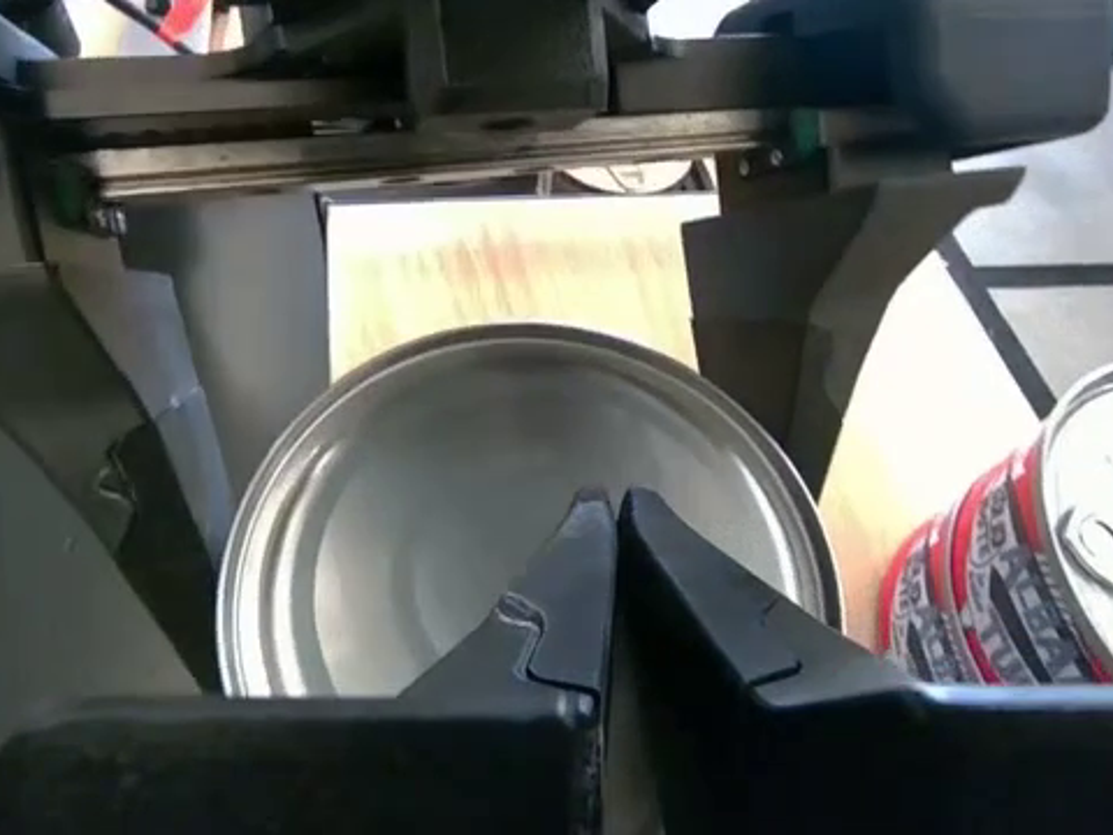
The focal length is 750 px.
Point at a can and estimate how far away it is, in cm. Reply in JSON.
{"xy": [420, 474], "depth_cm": 11.8}
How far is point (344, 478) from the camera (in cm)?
11.5
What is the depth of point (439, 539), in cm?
11.5
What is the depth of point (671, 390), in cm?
12.3
